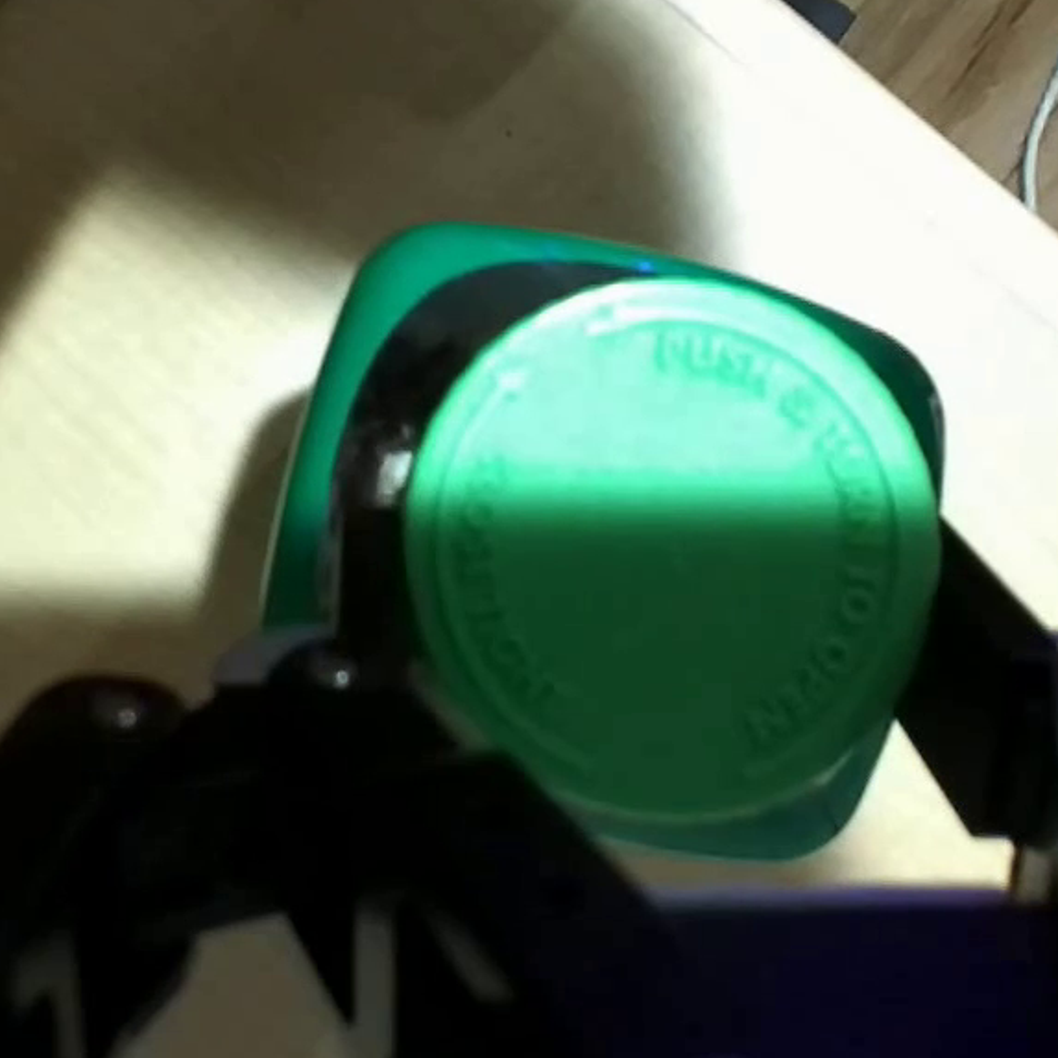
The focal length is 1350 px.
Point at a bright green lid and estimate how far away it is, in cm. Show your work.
Position in the image: (676, 536)
Edge pixels: (672, 279), (672, 822)
Apparent span = 822 − 279 = 543 px
Physical span ≈ 5.5 cm
Distance from the camera = focal length × physical span ÷ apparent span = 1350 × 5.5 ÷ 543 = 13.7 cm
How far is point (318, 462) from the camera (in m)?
0.17
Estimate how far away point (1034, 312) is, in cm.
34.5
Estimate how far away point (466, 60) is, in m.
0.34
